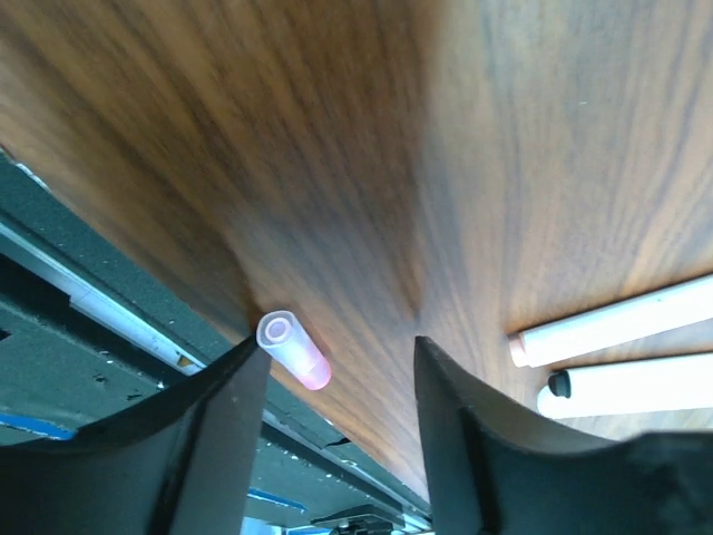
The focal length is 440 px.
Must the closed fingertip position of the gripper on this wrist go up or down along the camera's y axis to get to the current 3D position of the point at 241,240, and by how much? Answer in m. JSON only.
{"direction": "up", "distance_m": 0.032}

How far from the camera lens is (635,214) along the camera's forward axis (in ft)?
0.38

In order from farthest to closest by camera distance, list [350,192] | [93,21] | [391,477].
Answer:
1. [391,477]
2. [350,192]
3. [93,21]

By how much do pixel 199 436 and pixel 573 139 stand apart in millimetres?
98

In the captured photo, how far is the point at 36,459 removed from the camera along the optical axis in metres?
0.04

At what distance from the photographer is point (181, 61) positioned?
7.0 centimetres

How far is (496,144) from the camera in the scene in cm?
9.2

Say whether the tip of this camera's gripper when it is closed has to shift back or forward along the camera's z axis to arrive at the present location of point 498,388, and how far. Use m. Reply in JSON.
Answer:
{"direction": "forward", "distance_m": 0.065}

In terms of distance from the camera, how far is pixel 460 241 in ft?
0.38

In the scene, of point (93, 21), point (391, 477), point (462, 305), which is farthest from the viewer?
point (391, 477)

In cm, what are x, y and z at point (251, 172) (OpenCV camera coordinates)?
(-2.3, -2.1, 9.0)

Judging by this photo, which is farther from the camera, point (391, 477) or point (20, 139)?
point (391, 477)

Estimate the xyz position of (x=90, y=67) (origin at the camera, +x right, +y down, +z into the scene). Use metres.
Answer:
(-0.044, -0.033, 0.069)

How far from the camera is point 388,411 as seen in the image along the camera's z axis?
223mm

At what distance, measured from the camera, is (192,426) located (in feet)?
0.26

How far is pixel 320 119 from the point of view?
8.2 cm

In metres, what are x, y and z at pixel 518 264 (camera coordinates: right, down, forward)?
(0.046, -0.002, 0.129)

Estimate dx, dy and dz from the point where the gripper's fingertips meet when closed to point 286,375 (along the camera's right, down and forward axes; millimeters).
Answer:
(-22, 17, 24)

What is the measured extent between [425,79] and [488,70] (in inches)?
0.46

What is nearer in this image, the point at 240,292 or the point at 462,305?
the point at 240,292

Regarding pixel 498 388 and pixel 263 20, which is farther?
pixel 498 388

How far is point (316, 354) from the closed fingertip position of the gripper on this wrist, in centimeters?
1.0

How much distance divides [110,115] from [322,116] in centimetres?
3.8

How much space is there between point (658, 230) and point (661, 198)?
0.048 ft

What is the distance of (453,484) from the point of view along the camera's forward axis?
0.09 meters

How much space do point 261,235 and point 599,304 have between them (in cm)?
12.2

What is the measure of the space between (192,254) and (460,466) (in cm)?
7.8
